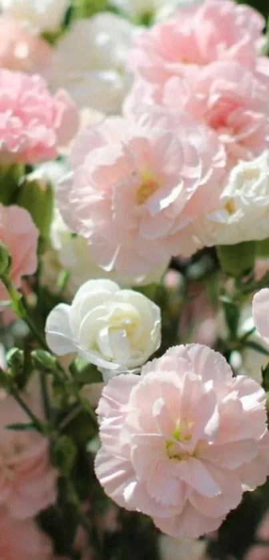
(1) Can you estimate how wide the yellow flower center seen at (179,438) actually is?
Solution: 0.009 m
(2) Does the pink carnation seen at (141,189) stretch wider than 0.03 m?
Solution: Yes
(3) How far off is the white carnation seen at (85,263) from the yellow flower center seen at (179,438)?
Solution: 0.101 m
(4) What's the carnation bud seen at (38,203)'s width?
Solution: 0.013 m
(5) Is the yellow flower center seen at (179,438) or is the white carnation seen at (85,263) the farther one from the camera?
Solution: The white carnation
